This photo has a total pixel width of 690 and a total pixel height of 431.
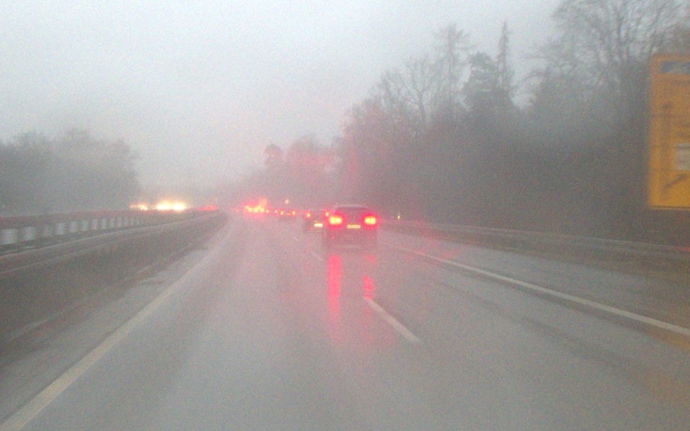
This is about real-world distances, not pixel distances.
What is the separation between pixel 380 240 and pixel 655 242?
35.9 feet

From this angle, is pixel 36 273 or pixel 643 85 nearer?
pixel 36 273

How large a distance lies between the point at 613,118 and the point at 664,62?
1.90m

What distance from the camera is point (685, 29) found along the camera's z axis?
26.9 meters

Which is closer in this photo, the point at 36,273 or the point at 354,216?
the point at 36,273

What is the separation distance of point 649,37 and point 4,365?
70.8ft

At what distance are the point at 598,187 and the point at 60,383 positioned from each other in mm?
21258

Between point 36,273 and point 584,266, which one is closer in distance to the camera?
point 36,273

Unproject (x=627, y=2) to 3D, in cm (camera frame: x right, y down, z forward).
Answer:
(757, -545, 2708)

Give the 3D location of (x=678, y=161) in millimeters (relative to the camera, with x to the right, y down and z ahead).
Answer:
(8901, -1395, 27098)

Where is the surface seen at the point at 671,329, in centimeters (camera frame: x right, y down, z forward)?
(873, 290, 2718)

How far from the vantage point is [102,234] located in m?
24.0

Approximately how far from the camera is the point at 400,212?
70.7 metres

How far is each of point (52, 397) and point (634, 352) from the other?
2193 centimetres

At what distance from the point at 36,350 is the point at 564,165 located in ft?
64.8

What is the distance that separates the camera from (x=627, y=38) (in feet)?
89.1

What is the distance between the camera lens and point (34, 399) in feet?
24.7

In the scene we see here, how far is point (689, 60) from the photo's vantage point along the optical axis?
2541cm

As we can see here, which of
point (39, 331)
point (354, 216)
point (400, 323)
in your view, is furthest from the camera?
point (354, 216)

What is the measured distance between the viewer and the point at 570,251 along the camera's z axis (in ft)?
90.7

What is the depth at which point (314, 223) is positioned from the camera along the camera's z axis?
60559 millimetres

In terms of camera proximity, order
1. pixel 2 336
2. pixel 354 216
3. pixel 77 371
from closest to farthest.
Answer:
pixel 77 371 → pixel 2 336 → pixel 354 216

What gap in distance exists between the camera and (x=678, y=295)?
89.1 feet
